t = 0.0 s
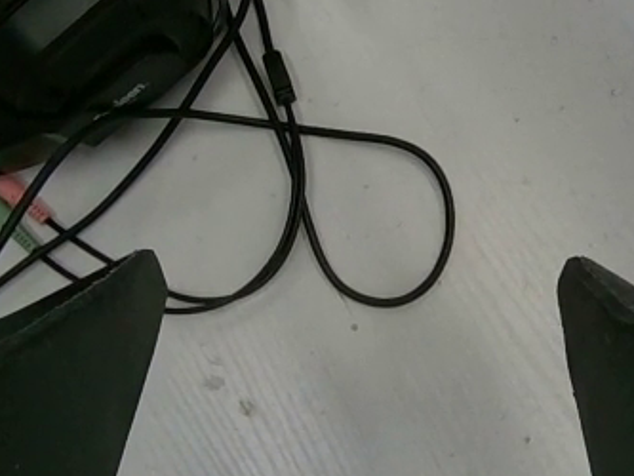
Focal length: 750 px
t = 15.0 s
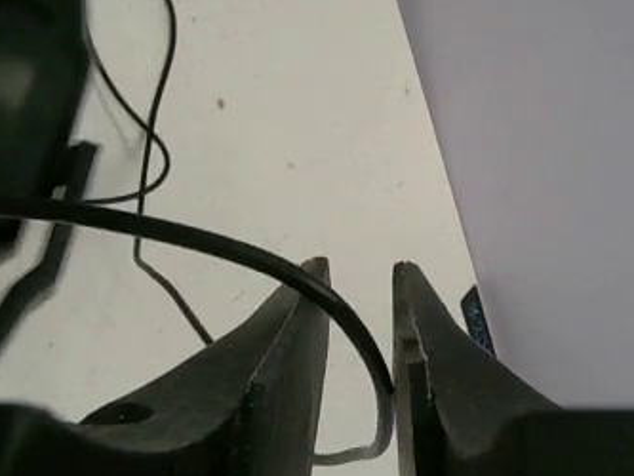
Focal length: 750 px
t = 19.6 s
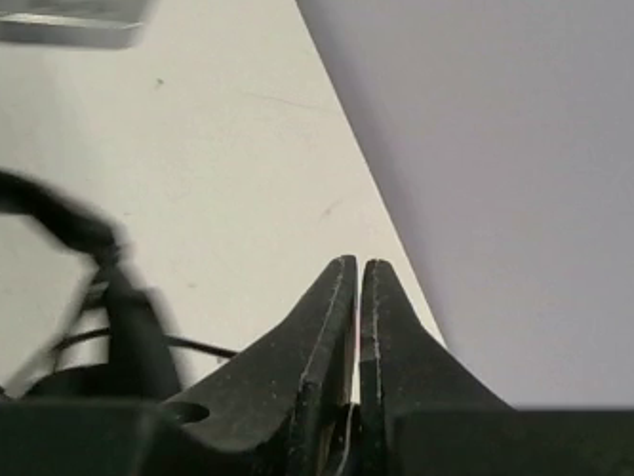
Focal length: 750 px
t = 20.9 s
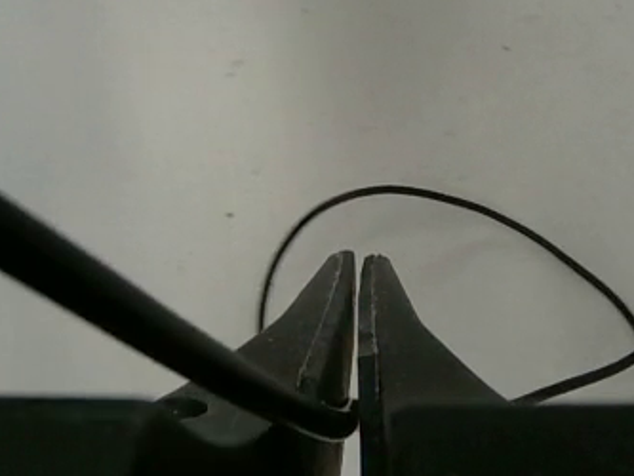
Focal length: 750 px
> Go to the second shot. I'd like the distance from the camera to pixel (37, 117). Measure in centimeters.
20.2
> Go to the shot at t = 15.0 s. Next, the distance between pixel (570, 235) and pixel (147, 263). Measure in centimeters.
37.4
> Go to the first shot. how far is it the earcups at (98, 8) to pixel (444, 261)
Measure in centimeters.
14.5
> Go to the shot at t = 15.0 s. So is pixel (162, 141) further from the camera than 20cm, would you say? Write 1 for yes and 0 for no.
1
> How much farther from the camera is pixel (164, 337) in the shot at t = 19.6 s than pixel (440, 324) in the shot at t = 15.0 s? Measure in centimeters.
14.1
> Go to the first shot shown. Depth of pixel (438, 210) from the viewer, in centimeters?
27.6
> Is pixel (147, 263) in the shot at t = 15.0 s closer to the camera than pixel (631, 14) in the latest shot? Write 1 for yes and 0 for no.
0
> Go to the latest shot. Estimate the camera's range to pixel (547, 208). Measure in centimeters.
31.3
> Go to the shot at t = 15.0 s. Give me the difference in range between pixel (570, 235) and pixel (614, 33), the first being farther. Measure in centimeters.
11.4
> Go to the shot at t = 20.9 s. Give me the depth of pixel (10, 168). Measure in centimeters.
41.3
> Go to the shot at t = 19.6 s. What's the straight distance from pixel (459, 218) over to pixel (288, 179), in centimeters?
15.2
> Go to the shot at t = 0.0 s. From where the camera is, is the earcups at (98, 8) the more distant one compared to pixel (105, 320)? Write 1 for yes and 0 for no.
1
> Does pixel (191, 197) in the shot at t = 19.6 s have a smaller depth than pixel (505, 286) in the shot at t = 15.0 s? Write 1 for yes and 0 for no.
1
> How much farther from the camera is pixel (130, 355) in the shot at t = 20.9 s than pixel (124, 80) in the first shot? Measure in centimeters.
8.9
